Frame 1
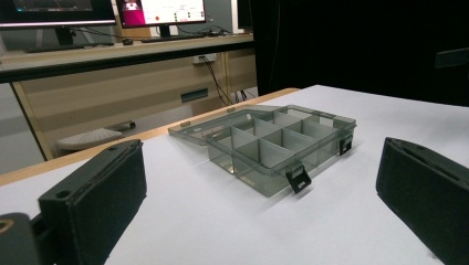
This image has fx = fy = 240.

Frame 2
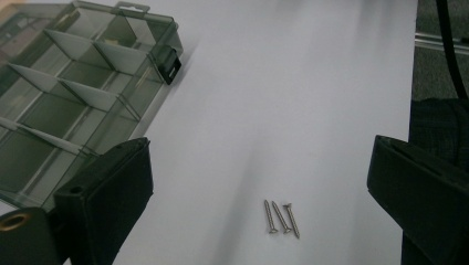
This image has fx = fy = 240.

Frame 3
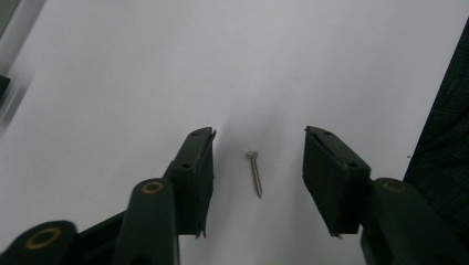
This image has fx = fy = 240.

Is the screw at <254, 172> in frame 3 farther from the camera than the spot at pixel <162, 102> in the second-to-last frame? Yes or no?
no

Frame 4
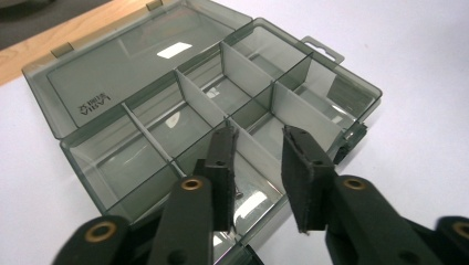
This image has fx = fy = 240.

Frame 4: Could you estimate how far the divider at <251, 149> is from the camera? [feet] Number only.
0.6

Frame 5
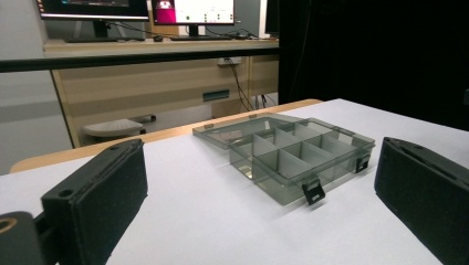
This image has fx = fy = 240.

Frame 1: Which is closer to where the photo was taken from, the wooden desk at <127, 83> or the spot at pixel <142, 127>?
wooden desk at <127, 83>

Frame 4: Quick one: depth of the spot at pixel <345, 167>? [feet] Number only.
0.6

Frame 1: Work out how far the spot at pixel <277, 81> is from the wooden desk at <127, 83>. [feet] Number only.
2.8

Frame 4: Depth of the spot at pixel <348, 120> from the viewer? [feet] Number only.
0.7

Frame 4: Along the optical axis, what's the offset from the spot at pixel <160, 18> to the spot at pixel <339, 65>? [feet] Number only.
-0.3

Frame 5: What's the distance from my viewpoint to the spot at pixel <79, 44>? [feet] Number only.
3.8

